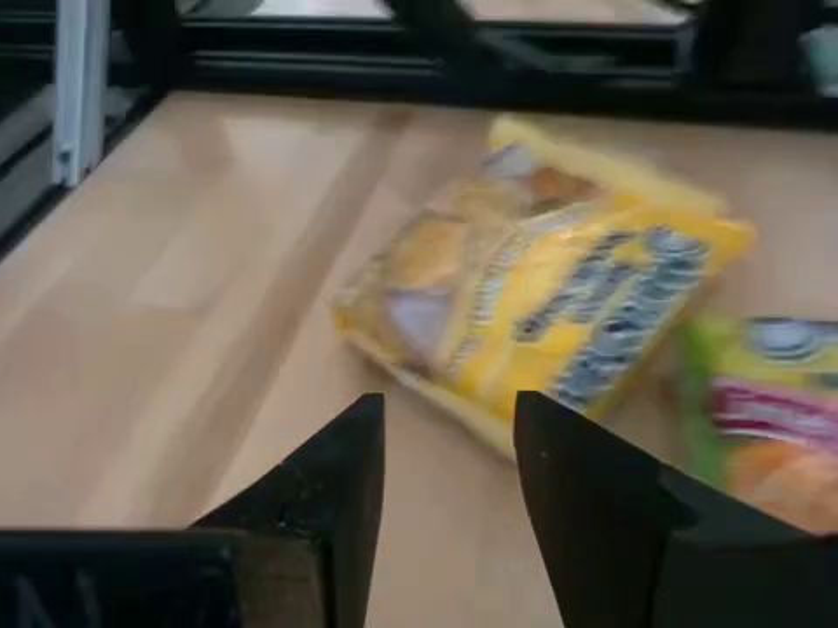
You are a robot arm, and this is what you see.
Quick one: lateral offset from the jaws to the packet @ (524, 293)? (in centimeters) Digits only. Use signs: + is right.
+3.6
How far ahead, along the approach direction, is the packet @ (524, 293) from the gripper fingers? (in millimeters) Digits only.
96
